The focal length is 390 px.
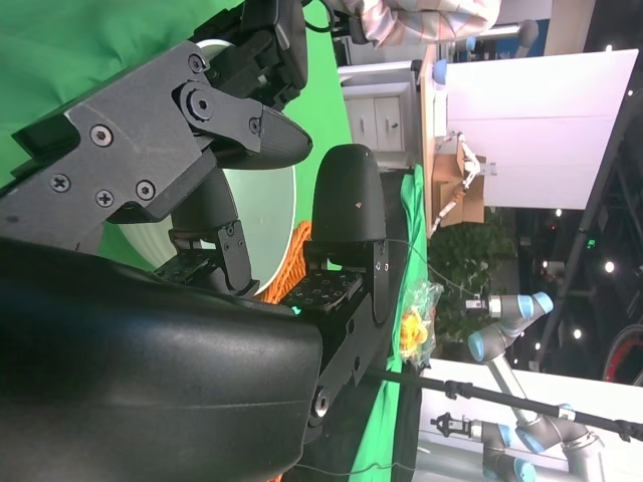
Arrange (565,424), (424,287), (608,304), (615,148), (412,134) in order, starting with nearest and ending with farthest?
(424,287) → (565,424) → (412,134) → (615,148) → (608,304)

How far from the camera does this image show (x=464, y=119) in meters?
2.313

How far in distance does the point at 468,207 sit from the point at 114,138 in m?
2.502

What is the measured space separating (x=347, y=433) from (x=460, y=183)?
177.1 cm

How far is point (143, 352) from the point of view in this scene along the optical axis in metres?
0.073

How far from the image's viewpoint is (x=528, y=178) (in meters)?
2.455

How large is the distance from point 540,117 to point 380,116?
3.028 ft

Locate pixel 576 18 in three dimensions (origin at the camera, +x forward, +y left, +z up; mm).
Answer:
(4196, -2711, 2403)

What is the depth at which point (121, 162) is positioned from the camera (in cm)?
10.4

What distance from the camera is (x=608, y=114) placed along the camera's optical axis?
82.94 inches

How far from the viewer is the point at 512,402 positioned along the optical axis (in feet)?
2.800

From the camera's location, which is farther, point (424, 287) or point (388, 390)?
point (424, 287)

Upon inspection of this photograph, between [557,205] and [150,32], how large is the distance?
2.760 metres

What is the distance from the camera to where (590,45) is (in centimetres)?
433.8

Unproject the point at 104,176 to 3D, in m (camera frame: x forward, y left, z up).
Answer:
(0.100, 0.057, 0.016)

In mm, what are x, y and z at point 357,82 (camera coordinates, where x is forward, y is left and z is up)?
(2059, -163, 830)

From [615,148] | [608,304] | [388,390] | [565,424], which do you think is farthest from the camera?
[608,304]

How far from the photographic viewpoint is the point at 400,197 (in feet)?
4.399

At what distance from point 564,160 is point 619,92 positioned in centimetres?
43.3

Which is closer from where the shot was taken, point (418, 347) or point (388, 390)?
point (388, 390)

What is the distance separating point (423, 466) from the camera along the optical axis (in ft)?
5.148

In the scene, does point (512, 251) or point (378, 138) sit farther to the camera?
point (512, 251)

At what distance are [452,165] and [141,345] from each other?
2403 mm
